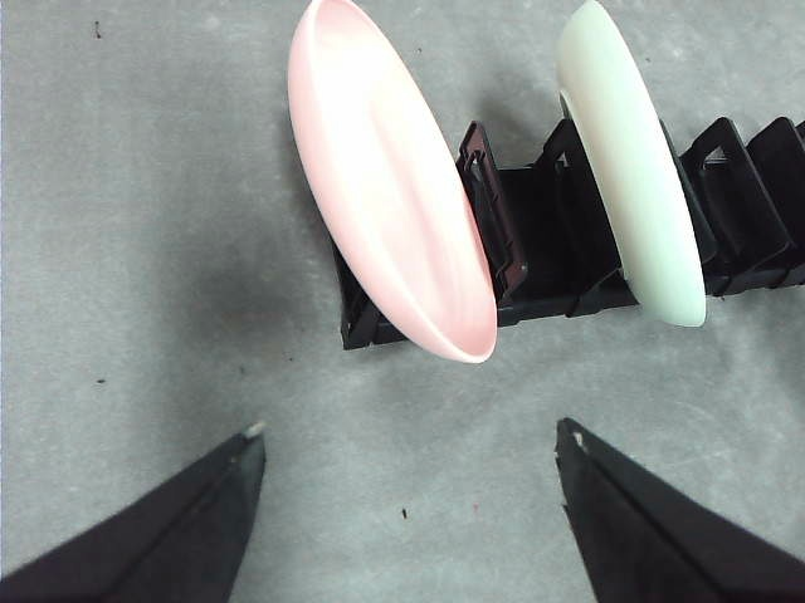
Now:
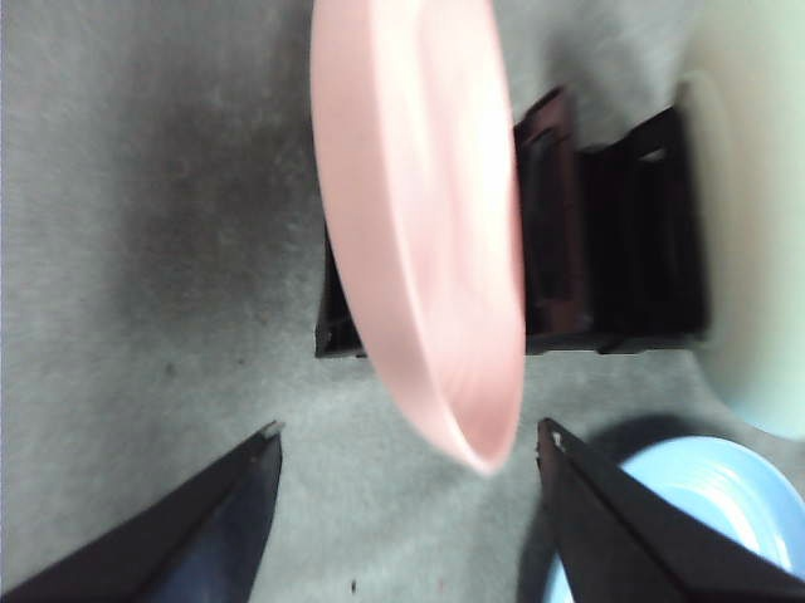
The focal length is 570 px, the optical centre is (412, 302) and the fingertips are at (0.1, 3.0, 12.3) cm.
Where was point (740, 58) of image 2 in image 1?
[571, 71]
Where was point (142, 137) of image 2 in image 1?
[199, 221]
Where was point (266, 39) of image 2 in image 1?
[272, 143]
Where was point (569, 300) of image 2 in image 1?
[513, 263]
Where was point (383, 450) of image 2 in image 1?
[408, 409]
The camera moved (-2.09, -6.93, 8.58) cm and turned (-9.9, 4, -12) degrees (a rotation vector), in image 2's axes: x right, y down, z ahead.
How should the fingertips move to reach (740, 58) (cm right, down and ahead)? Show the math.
Same point in image 1: (571, 71)
Lens distortion: small
With the camera's turn undone = (571, 71) rotated by (9.9, -4, 12) degrees = (598, -8)
Disparity in x = 598 - 740 = -142 px
Pixels from centre = 598 - 412 = 186 px
Depth = (focal length × move right - pixels from centre × move ahead) / disparity = (570 × (-2.09) - 186 × 8.58) / (-142) = (-1191.3 - 1595.88) / (-142) = -2787.18 / (-142) = 19.6 cm
Right of the camera = (x - centre x) × depth / focal length = (740 - 412) × 19.6 / 570 = 11.3 cm
Down from the camera = (y - centre y) × depth / focal length = (58 - 302) × 19.6 / 570 = -8.4 cm
From the fingertips = (right, down, depth) - fingertips = (11.3, -8.4, 19.6) - (0.1, 3.0, 12.3) = (11.2, -11.4, 7.3) cm
Between the fingers? no
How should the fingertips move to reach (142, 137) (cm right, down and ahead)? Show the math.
Same point in image 1: (199, 221)
Lens distortion: small
With the camera's turn undone = (199, 221) rotated by (9.9, -4, 12) degrees = (175, 62)
Disparity in y = 62 - 137 = -75 px
Pixels from centre = 62 - 302 = -240 px
Depth = (focal length × move down - pixels from centre × move ahead) / disparity = (570 × (-6.93) - (-240) × 8.58) / (-75) = (-3950.1 - (-2059.2)) / (-75) = -1890.9 / (-75) = 25.2 cm
Right of the camera ≈ -11.8 cm
Down from the camera ≈ -7.2 cm
From the fingertips = (right, down, depth) - fingertips = (-11.8, -7.2, 25.2) - (0.1, 3.0, 12.3) = (-11.9, -10.2, 12.9) cm
Between the fingers? no
